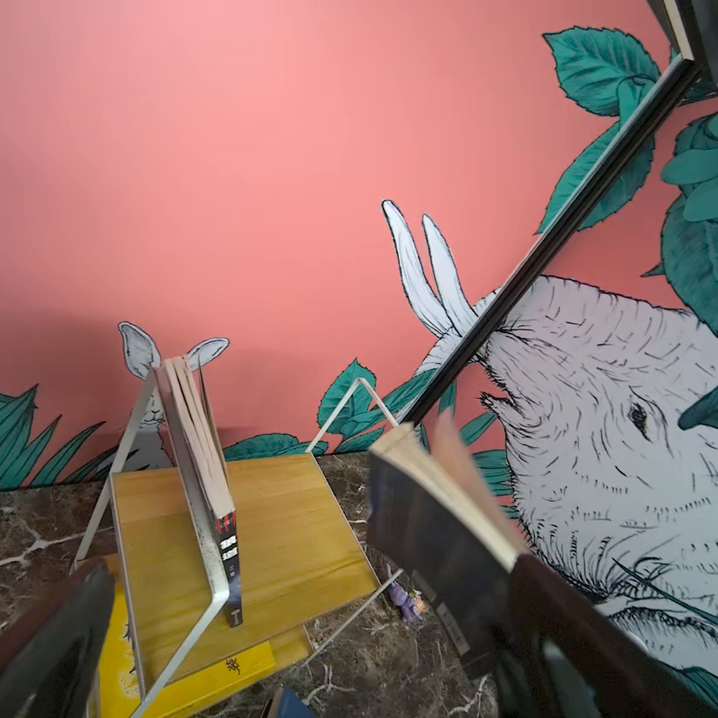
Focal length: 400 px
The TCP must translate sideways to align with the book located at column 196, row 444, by 8 centimetres to the left.
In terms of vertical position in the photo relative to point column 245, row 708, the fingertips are further up.
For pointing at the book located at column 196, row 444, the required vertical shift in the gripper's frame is down.
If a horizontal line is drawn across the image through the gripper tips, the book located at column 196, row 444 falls above it.
